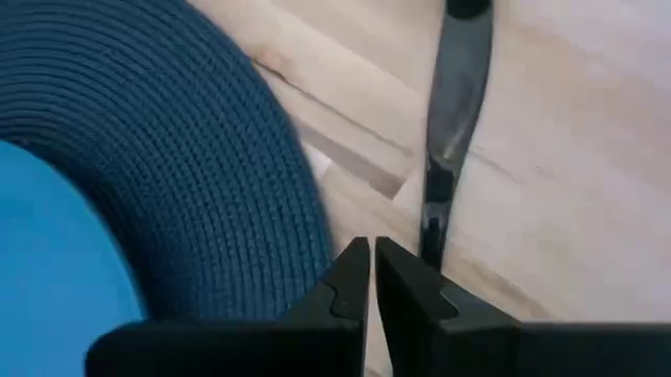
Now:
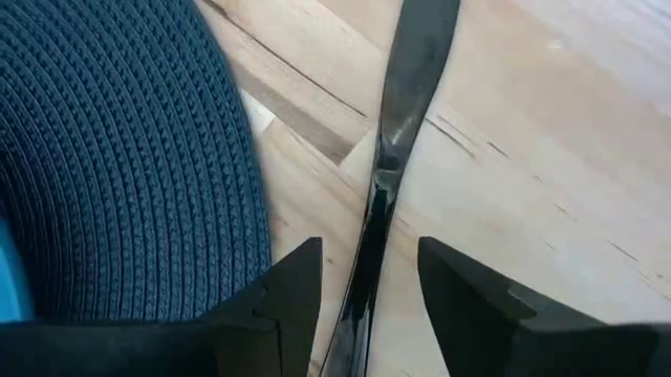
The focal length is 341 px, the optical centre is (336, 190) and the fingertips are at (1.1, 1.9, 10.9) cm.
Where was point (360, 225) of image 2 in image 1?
[417, 252]
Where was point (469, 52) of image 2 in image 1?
[505, 85]
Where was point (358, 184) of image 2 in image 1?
[411, 216]
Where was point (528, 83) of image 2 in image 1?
[569, 106]
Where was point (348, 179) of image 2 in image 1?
[402, 212]
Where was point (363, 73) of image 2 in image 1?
[405, 116]
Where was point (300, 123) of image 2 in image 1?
[354, 165]
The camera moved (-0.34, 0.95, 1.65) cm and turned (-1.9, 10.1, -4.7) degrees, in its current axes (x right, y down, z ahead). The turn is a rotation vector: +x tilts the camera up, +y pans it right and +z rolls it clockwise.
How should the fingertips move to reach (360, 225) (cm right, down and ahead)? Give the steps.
Same point in image 1: (417, 252)
Lens distortion: small
With the camera's turn undone = (417, 252) rotated by (1.9, -10.1, 4.7) degrees = (351, 243)
Parallax in y = 243 - 225 = 18 px
Pixels from centre = 243 - 190 = 53 px
Depth = (focal length * move down - pixels from centre * move ahead) / parallax = (341 * 0.95 - 53 * 1.65) / 18 = (323.95 - 87.45) / 18 = 236.5 / 18 = 13.1 cm
Right of the camera = (x - centre x) * depth / focal length = (360 - 336) * 13.1 / 341 = 0.9 cm
Down from the camera = (y - centre y) * depth / focal length = (225 - 190) * 13.1 / 341 = 1.3 cm
Offset = (right, down, depth) - fingertips = (0.9, 1.3, 13.1) - (1.1, 1.9, 10.9) = (-0.2, -0.6, 2.2) cm
Between the fingers? no
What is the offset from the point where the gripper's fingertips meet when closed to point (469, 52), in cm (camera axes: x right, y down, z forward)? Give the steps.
Same point in image 1: (505, 85)
Lens distortion: small
With the camera's turn undone = (505, 85) rotated by (1.9, -10.1, 4.7) degrees = (445, 91)
Parallax in y = 91 - 52 = 39 px
Pixels from centre = 91 - 190 = -99 px
Depth = (focal length * move down - pixels from centre * move ahead) / parallax = (341 * 0.95 - (-99) * 1.65) / 39 = (323.95 - (-163.35)) / 39 = 487.3 / 39 = 12.5 cm
Right of the camera = (x - centre x) * depth / focal length = (469 - 336) * 12.5 / 341 = 4.9 cm
Down from the camera = (y - centre y) * depth / focal length = (52 - 190) * 12.5 / 341 = -5.1 cm
Offset = (right, down, depth) - fingertips = (4.9, -5.1, 12.5) - (1.1, 1.9, 10.9) = (3.8, -7.0, 1.6) cm
Between the fingers? no
